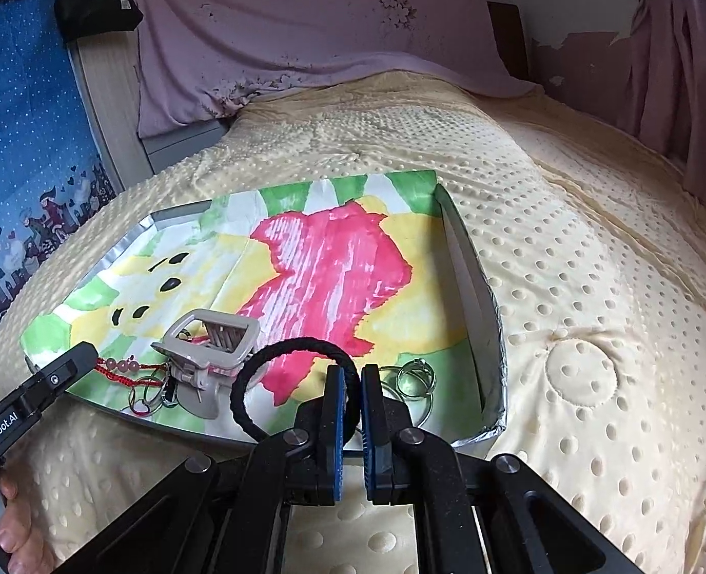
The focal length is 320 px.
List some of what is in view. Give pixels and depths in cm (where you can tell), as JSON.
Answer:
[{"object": "grey tray", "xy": [490, 354], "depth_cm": 13.7}, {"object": "black hair tie", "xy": [261, 359]}, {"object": "yellow dotted blanket", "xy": [600, 307], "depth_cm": 17.3}, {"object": "red beaded string bracelet", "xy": [120, 369]}]

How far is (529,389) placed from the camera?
0.143 metres

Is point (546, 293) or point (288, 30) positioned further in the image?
point (288, 30)

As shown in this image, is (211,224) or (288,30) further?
(288,30)

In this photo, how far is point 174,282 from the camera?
0.842ft

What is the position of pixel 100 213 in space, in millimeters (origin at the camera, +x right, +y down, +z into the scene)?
(-487, -147, 454)

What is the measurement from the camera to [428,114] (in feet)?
2.155

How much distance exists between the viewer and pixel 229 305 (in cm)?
22.4

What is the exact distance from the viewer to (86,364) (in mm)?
136

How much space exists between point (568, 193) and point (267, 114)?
973 millimetres

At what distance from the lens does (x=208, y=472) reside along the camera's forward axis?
0.193 feet

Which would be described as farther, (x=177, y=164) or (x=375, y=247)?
(x=177, y=164)

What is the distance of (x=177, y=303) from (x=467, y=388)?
223 millimetres

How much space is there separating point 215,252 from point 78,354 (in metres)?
0.172

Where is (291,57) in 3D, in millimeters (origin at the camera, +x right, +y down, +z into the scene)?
(-251, -970, 1057)

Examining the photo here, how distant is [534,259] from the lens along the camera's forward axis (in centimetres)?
22.0

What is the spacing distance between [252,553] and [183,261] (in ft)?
0.975

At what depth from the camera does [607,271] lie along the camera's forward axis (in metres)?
0.203
